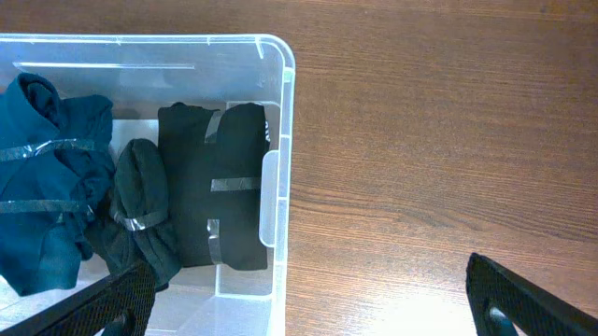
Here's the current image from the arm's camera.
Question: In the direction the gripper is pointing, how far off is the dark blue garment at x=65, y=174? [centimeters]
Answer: Around 20.9 centimeters to go.

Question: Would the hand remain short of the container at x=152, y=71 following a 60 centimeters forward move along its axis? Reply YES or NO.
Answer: NO.

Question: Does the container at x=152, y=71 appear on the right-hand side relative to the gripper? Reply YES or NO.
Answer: NO.

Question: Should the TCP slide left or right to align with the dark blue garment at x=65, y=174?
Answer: left

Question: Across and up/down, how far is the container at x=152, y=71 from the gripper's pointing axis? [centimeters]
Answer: To center the container at x=152, y=71 on the tool axis, the gripper moves 15.3 centimeters left and 3.1 centimeters up.

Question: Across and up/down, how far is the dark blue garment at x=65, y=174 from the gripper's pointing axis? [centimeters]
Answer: It's 24.3 centimeters left and 6.6 centimeters down in the gripper's frame.

